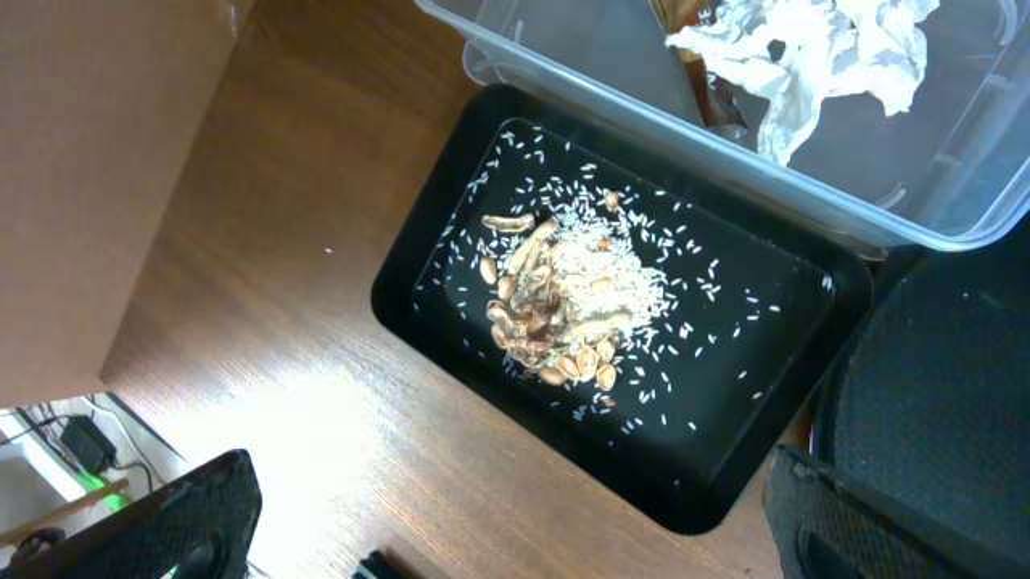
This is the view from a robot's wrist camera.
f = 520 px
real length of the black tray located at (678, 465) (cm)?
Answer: Roughly 28.1 cm.
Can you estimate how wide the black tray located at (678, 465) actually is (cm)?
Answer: Roughly 20.0 cm.
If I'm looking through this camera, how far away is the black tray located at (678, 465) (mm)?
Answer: Roughly 340 mm.
